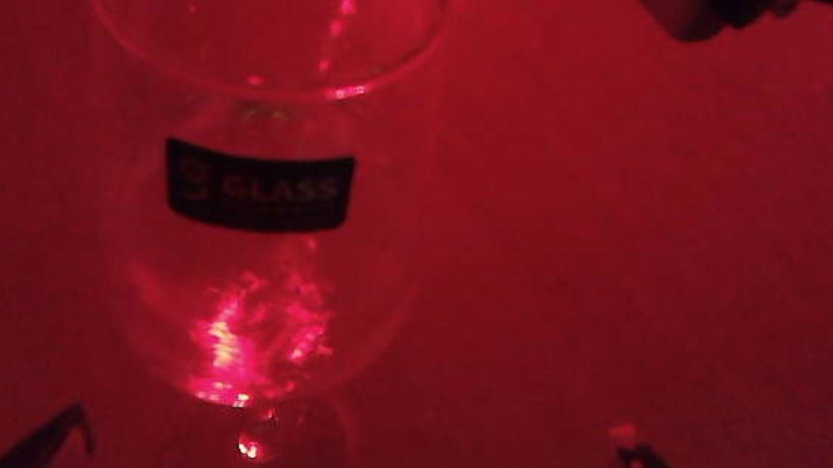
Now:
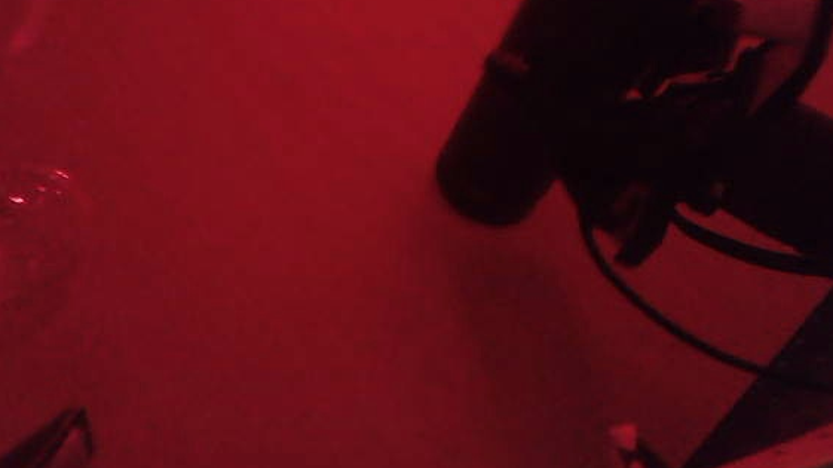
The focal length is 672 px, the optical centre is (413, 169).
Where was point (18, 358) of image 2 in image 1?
out of view
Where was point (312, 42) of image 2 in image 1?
[581, 213]
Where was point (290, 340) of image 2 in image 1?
out of view
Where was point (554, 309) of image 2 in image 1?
out of view
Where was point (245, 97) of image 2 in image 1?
[512, 282]
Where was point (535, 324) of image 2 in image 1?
out of view
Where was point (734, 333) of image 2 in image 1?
out of view
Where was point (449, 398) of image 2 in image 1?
out of view
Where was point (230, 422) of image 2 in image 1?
out of view
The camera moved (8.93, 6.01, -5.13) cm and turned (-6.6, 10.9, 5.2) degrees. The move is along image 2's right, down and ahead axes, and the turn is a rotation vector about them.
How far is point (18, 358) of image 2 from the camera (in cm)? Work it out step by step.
Same point in image 1: out of view, so can't triangulate
Estimated depth ≈ 29.3 cm
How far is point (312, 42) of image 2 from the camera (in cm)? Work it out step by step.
Same point in image 1: (581, 213)
Lens distortion: small
With the camera's turn undone = (581, 213) rotated by (6.6, -10.9, -5.2) degrees = (450, 126)
Shift in x = 450 − 312 = 138 px
Pixels from centre = 450 − 413 = 37 px
Depth = (focal length × move right − pixels from centre × move ahead) / shift = (672 × 8.93 − 37 × (-5.13)) / 138 = (6000.96 − (-189.81)) / 138 = 6190.77 / 138 = 44.9 cm
